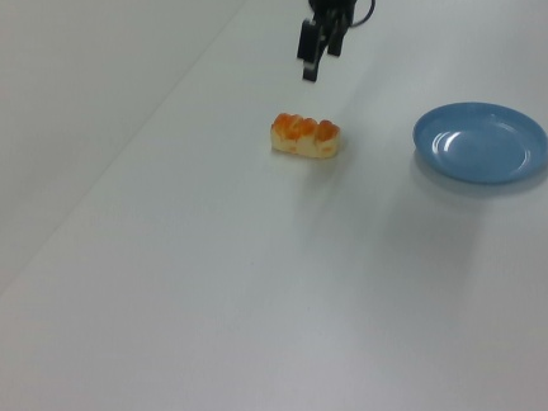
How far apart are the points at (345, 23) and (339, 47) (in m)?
0.055
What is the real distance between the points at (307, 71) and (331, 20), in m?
0.081
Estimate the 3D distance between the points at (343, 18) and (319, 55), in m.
0.073
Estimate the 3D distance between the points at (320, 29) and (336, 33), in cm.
12.2
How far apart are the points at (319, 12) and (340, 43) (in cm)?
11.8
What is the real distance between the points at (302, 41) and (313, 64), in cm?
4.5
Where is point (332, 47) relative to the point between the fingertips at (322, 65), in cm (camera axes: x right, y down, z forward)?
1.9, -3.1, 2.6
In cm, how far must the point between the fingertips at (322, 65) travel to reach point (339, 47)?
4.6
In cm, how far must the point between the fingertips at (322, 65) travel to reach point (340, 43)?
4.9
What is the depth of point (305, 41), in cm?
109.9
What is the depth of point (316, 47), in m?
1.098
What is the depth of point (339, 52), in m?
1.218
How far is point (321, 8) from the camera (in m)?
1.098
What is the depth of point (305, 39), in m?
1.098
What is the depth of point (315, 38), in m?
1.090
